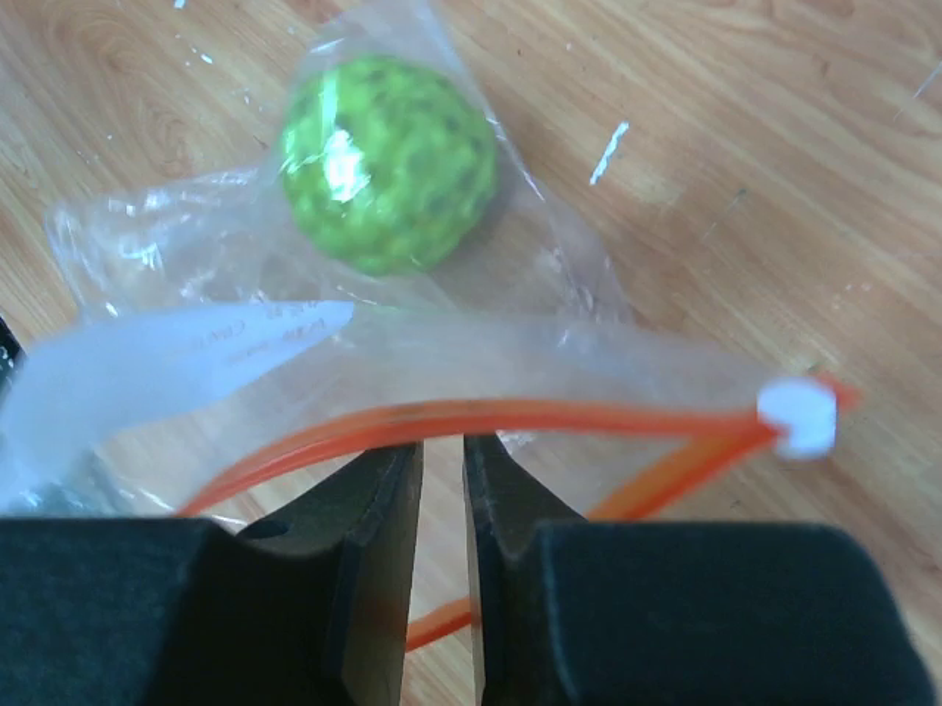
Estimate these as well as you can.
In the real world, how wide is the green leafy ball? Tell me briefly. Probably around 2.9in.
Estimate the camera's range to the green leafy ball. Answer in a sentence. The camera is 7.3in from the green leafy ball.
